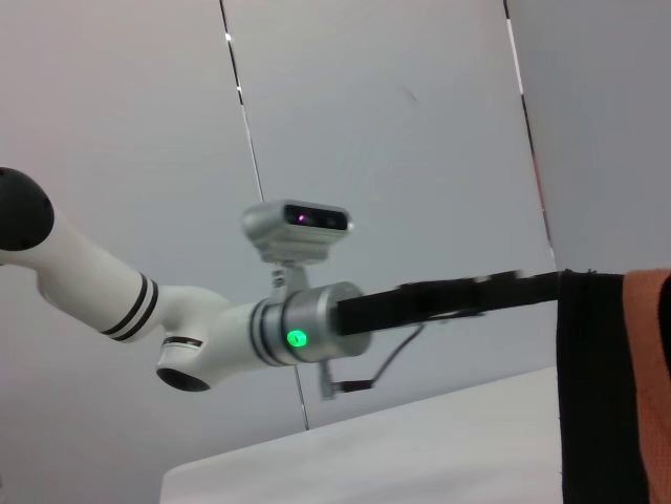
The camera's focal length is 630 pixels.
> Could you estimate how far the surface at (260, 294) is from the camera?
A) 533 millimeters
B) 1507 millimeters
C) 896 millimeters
C) 896 millimeters
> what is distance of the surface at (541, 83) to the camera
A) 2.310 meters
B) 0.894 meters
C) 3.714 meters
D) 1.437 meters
B) 0.894 meters
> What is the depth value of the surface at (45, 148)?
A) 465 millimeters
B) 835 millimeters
B) 835 millimeters
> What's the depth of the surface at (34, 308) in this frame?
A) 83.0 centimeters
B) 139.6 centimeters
A) 83.0 centimeters
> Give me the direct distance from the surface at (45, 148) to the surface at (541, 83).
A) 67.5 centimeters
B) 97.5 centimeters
A) 67.5 centimeters
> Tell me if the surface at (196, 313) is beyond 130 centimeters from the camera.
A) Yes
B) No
B) No
